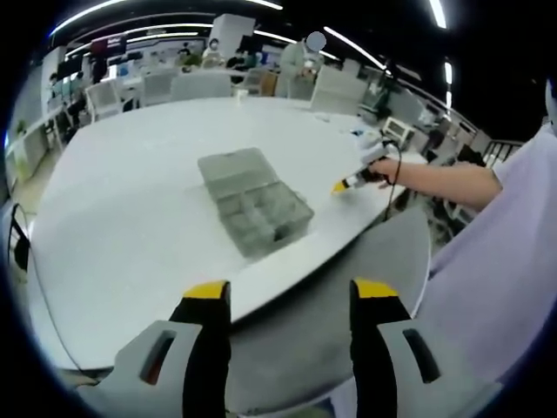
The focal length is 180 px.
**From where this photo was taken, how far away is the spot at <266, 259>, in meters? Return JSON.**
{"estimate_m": 0.325}

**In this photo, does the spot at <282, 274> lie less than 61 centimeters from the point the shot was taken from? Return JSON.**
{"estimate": true}

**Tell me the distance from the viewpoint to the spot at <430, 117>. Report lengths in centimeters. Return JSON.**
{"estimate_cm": 377.3}

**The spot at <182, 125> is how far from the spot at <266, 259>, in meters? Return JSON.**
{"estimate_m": 0.675}

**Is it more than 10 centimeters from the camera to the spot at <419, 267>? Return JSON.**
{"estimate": true}

